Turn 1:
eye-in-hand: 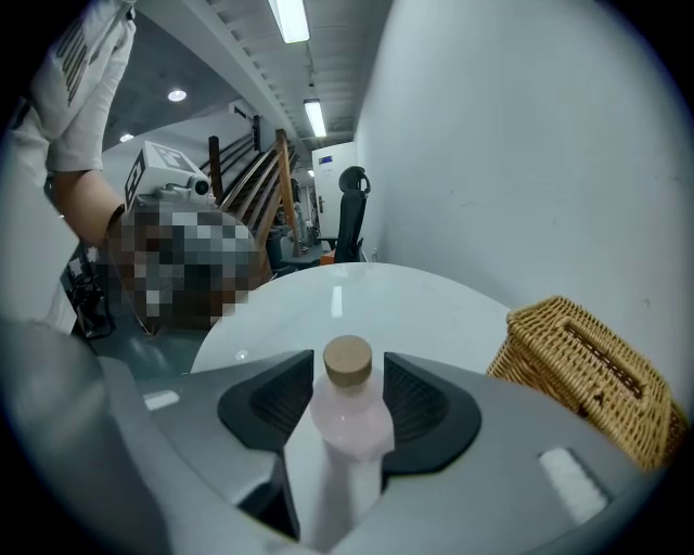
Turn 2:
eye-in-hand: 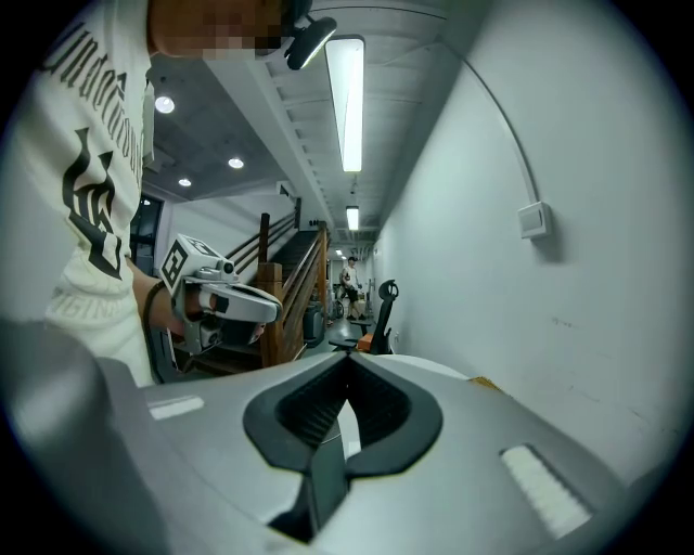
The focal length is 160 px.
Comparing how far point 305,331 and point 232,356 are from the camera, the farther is point 305,331.
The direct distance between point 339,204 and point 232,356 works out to 3.12 metres.
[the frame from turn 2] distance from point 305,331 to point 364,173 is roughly 2.52 metres
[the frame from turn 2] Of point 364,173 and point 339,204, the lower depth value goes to point 364,173.
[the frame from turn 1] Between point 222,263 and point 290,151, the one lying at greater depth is point 290,151.
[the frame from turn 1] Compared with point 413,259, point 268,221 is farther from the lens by 1.22 metres.
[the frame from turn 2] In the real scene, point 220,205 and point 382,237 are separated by 3.09 metres, point to point.
